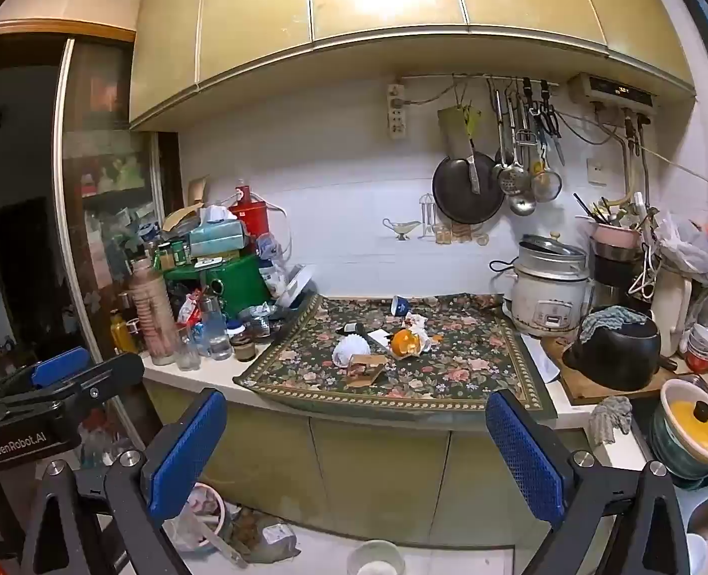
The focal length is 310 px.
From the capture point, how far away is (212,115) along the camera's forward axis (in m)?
1.037

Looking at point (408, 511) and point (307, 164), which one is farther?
point (307, 164)

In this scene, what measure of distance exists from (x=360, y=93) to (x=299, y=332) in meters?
0.841

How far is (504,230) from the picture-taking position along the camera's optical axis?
3.104 ft

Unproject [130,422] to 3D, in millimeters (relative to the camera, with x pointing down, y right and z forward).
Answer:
(532, -910, 924)

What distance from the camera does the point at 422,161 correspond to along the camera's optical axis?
948mm

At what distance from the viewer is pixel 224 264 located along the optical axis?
93.7 cm

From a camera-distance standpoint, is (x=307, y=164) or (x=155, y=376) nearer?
(x=155, y=376)

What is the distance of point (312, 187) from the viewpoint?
1076 millimetres

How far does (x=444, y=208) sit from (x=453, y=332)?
38.7 centimetres

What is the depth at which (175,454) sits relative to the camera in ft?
0.233

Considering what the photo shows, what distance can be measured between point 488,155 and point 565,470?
0.998 meters

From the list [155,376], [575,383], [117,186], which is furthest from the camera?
[117,186]

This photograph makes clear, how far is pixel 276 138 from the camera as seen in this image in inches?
41.16

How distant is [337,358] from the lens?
762 millimetres

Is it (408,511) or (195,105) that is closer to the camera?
(408,511)

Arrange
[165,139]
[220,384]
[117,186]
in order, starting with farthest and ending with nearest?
[165,139]
[117,186]
[220,384]

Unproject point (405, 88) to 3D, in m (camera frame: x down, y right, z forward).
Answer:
(-0.651, 0.166, 0.852)

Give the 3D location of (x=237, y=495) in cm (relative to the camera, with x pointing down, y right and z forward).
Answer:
(84.3, -47.9, 99.2)

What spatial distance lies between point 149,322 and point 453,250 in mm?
1007

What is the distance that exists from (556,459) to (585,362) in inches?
27.40

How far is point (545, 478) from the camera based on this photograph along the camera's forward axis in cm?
6.3

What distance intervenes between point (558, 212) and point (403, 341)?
70.4 centimetres
